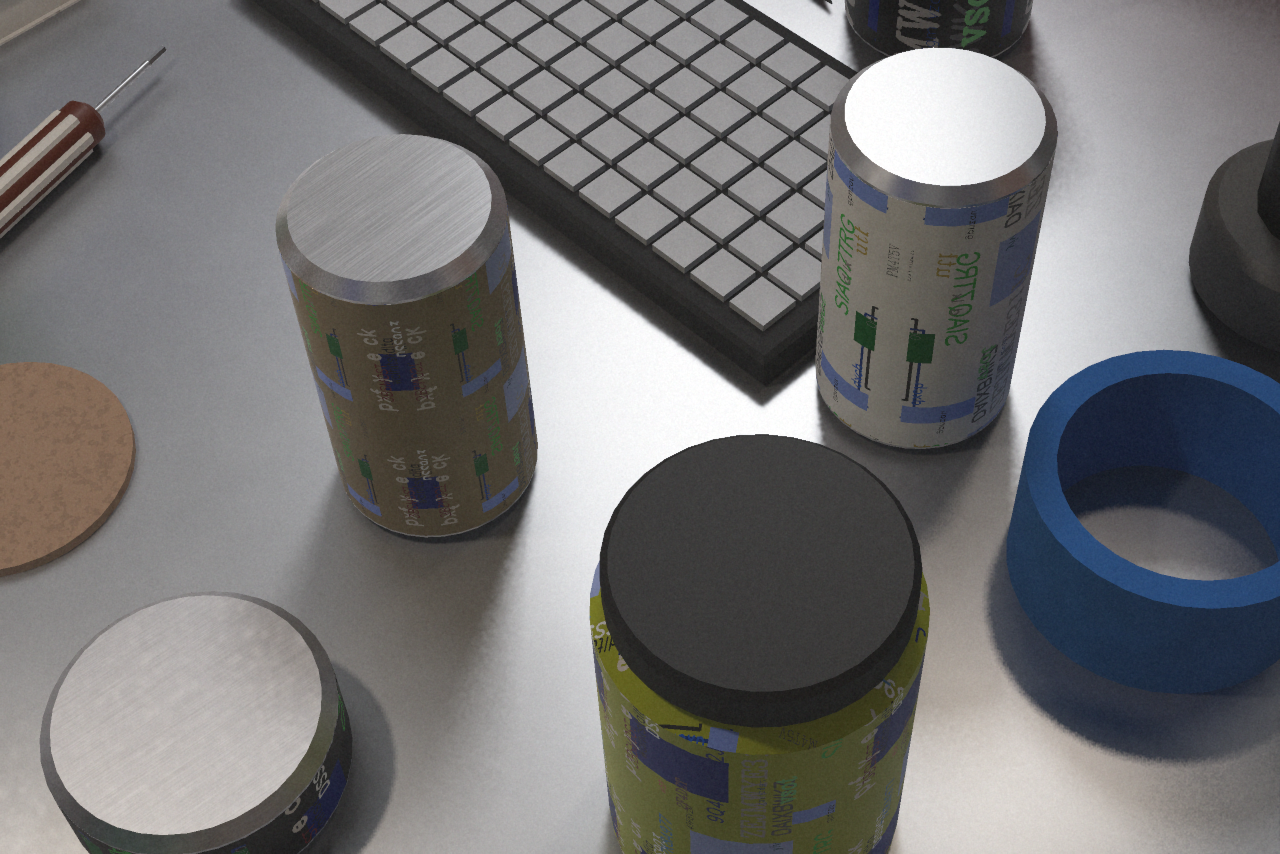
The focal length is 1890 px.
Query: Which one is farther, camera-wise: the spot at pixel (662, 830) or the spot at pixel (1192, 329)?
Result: the spot at pixel (1192, 329)
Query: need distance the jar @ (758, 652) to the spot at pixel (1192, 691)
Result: 0.195 m
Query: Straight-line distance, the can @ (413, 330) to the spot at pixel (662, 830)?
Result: 0.153 m
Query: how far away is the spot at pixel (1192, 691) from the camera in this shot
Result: 0.569 m
